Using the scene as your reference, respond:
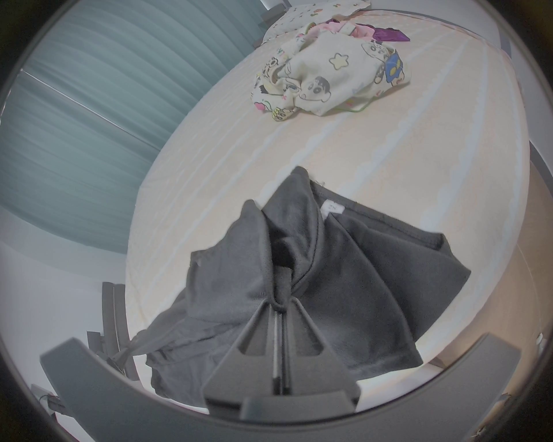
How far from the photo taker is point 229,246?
15.5 cm

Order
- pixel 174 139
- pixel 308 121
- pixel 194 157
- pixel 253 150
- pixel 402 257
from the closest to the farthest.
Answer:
1. pixel 402 257
2. pixel 308 121
3. pixel 253 150
4. pixel 194 157
5. pixel 174 139

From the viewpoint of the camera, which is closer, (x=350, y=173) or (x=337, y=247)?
(x=337, y=247)

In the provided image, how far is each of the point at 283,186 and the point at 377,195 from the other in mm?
90

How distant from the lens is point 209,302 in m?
0.14

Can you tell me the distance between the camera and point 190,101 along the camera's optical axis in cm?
98.6

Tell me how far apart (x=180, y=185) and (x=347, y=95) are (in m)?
0.42

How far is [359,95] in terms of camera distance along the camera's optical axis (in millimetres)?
141

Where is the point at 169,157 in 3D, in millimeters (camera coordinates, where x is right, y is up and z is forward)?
(-511, 304, 591)

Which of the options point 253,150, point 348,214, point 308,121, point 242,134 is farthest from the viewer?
point 242,134

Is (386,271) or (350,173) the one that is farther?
(350,173)

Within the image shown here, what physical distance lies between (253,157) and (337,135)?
0.13 metres

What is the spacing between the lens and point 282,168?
0.19 meters

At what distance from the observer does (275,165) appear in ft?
0.65

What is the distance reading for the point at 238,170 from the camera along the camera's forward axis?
0.779ft

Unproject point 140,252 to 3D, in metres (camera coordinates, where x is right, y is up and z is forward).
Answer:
(-0.529, -0.122, 0.448)

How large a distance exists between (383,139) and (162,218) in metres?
0.52

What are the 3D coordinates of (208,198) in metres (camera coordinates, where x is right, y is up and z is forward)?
(-0.123, 0.041, 0.258)

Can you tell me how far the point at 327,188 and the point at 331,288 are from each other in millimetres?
97

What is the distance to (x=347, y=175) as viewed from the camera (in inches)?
5.60

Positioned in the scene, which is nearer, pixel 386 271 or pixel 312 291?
pixel 386 271

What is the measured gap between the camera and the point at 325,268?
107 millimetres

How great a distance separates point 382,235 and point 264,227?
9.5 centimetres
